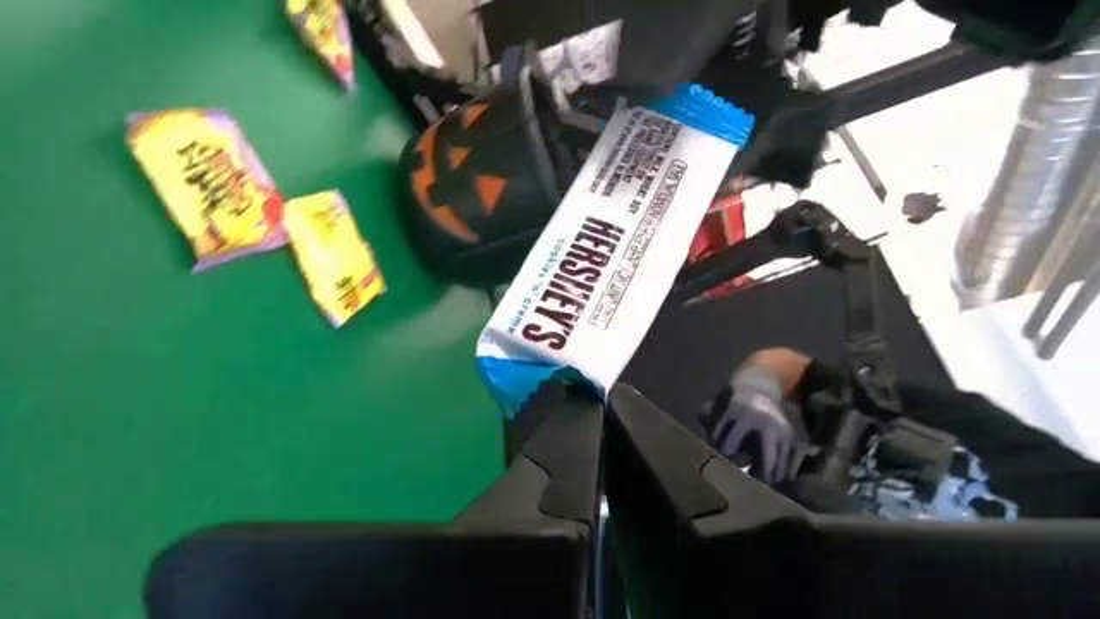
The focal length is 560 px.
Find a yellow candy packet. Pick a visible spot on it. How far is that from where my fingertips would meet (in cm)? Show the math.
Where the fingertips would meet: at (605, 411), depth: about 11.0 cm
Yellow candy packet: at (341, 274), depth: about 35.2 cm
Forward = object depth - fingertip depth = 35.2 - 11.0 = 24.2 cm
Right of the fingertips: about -14.5 cm
Down from the fingertips: about -4.4 cm
Distance = sqrt(forward^2 + right^2 + down^2) = sqrt(24.2^2 + (-14.5)^2 + (-4.4)^2) = 28.6 cm
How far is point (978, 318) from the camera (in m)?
3.234
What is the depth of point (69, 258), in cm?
20.8
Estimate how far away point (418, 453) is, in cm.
38.8
